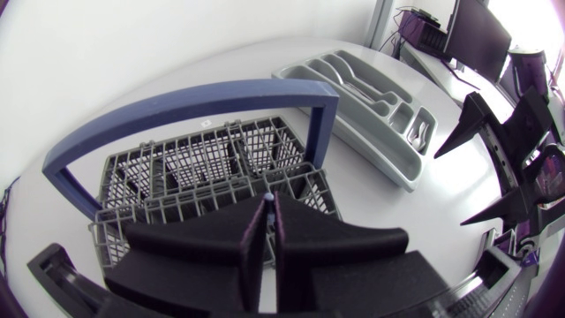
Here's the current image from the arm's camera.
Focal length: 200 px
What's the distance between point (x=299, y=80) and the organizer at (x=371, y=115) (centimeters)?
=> 30.5 centimetres
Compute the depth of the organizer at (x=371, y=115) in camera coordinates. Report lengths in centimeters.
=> 36.0 centimetres
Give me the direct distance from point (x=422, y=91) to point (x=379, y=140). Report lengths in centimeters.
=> 40.2 centimetres
